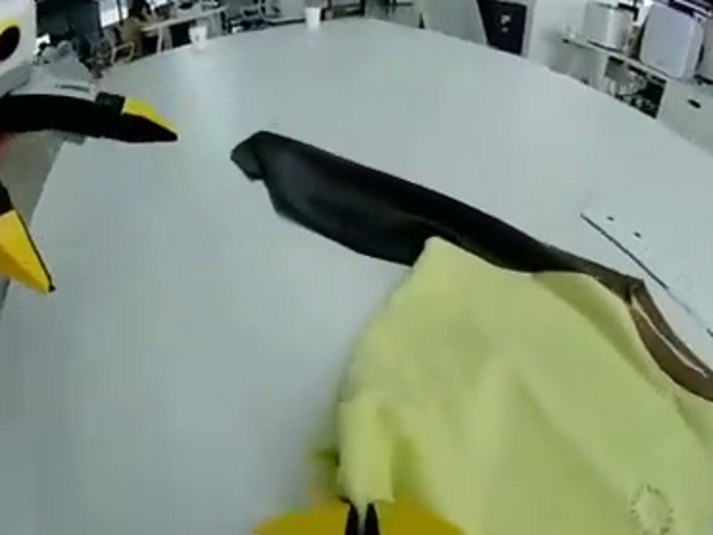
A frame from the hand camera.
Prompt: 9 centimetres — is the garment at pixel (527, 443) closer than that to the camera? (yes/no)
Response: no

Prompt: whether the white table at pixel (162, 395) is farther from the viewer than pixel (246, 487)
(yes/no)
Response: yes

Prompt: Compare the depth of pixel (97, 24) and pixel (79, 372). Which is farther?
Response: pixel (97, 24)

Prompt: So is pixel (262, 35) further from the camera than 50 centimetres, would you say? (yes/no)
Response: yes

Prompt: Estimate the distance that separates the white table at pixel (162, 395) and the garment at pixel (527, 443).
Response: about 21.6 centimetres

